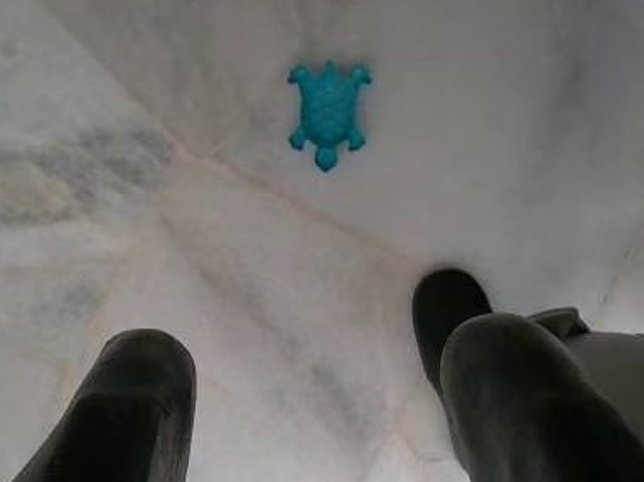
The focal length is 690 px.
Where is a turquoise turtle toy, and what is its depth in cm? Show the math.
Location: (326, 110)
Edges: (329, 61), (332, 167)
Apparent size = sqrt((332 - 329)^2 + (167 - 61)^2) = 106 px
Physical size ≈ 8.9 cm
Depth = focal length * physical size / apparent size = 690 * 8.9 / 106 = 57.9 cm
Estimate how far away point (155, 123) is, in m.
0.631
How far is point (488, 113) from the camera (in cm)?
59.1
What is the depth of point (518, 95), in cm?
58.7
